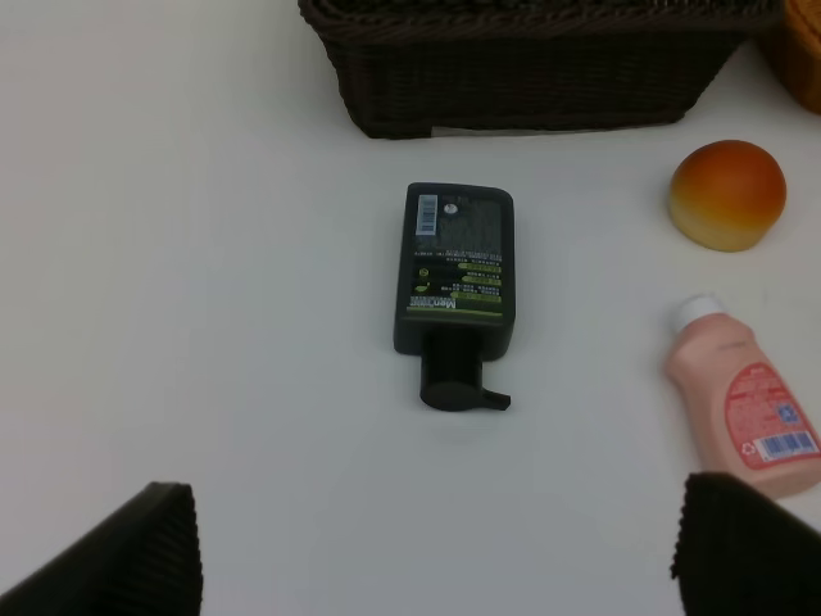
Which direction along the image's vertical axis must the gripper shift to point at the dark basket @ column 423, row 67? Answer in a sentence.
=> To face the dark basket head-on, the arm should shift in its camera frame up.
In which lateral direction, left or right, does the pink bottle sit relative to the gripper? Answer in a sentence.
=> Relative to my fingers, the pink bottle is on my right.
What's the camera depth reading for the dark basket? Answer in a sentence.
=> From where the picture was taken, the dark basket is about 0.471 metres away.
how far forward must the claw go to be level with the pink bottle
Answer in a sentence.
=> Ignoring sideways offset, the pink bottle is ahead of the fingertips along the approach axis by 0.220 metres.
